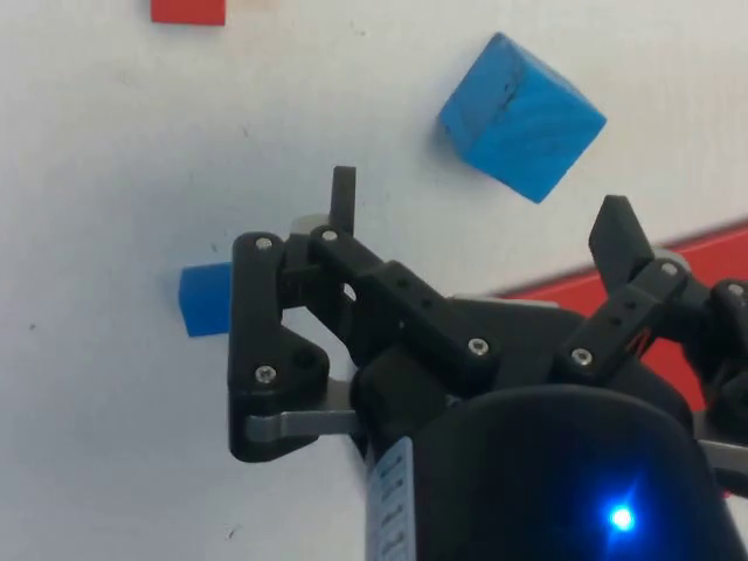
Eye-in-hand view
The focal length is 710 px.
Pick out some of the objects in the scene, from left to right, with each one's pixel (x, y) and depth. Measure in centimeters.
- blue wooden cube: [203, 291]; 37.7 cm
- blue wooden cube: [513, 118]; 31.3 cm
- red flat board: [715, 257]; 43.7 cm

